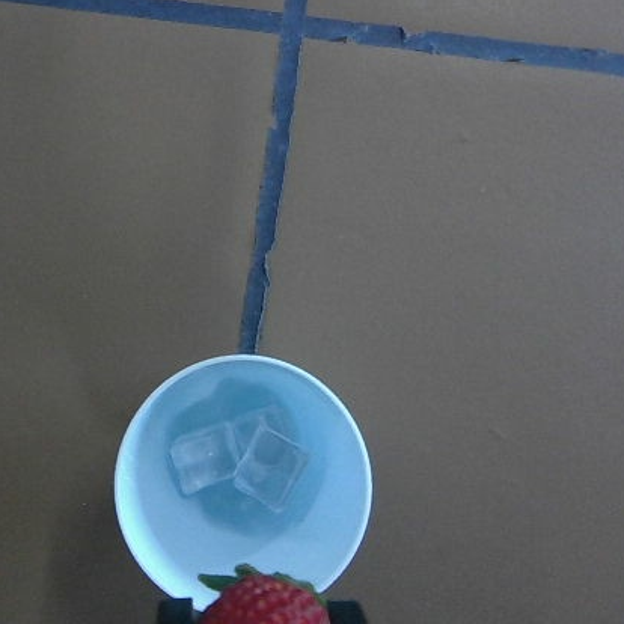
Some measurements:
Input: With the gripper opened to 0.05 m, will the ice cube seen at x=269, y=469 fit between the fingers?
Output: Yes.
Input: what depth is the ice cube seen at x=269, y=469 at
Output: 27.4 cm.
